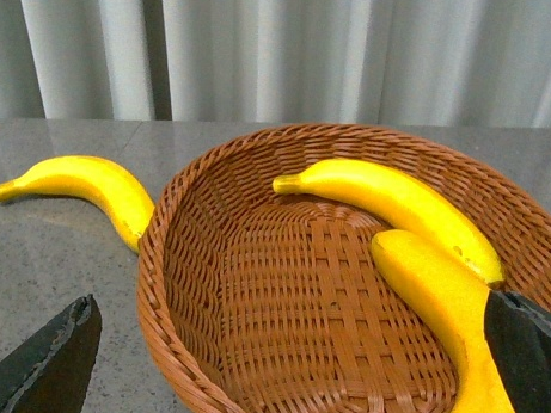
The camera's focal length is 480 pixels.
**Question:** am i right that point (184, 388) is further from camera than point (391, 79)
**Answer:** Nope

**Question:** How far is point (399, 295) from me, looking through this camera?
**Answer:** 31.8 cm

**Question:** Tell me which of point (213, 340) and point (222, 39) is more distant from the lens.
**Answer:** Point (222, 39)

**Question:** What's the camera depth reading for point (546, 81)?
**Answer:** 62.7 cm

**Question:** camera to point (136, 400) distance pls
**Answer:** 25.9 cm

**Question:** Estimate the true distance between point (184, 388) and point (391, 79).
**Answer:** 54.6 cm

